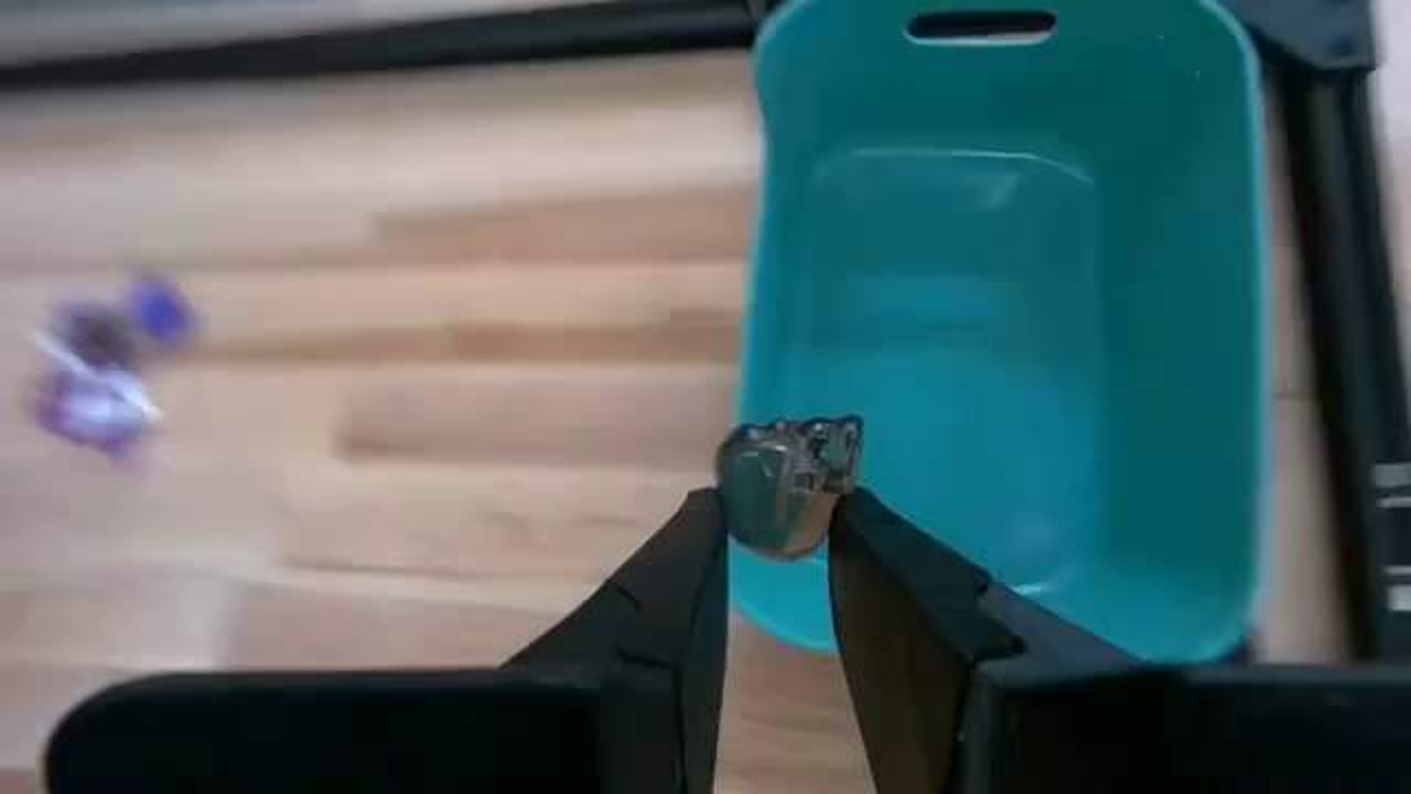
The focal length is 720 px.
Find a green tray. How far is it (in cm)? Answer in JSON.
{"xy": [1004, 331], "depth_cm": 27.3}
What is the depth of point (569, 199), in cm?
31.7
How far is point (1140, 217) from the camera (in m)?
0.247
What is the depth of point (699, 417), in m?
0.291
